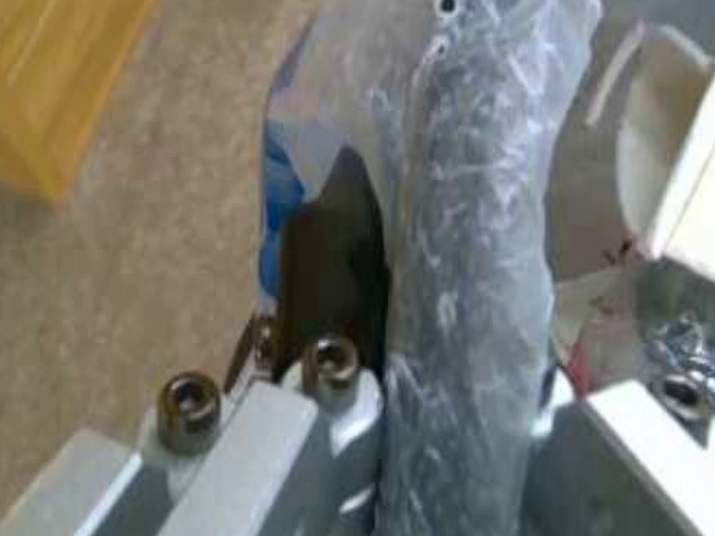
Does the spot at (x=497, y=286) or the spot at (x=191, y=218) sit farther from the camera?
The spot at (x=191, y=218) is the farther one.
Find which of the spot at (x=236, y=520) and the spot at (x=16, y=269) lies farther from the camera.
I'd go with the spot at (x=16, y=269).
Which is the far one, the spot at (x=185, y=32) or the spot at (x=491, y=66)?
The spot at (x=185, y=32) is deeper.
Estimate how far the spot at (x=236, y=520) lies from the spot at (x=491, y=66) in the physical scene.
Estimated: 5.2 cm.
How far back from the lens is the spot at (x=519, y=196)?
I'd estimate 9.1 cm.
